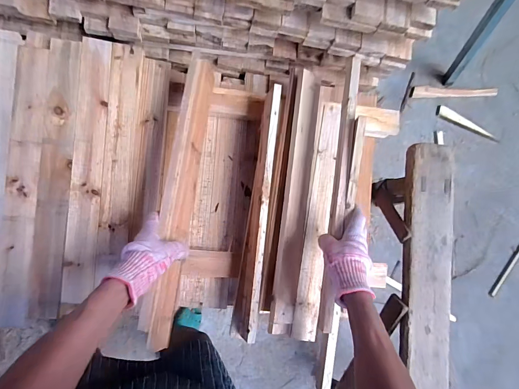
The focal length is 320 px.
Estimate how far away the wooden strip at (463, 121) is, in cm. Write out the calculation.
Opposite edges: (436, 110), (498, 140)
Physical span ≈ 33.1 cm
Span in the image = sqrt((498 - 436)^2 + (140 - 110)^2) = 69 px
Distance = focal length * physical span / span in the image = 320 * 33.1 / 69 = 153.5 cm
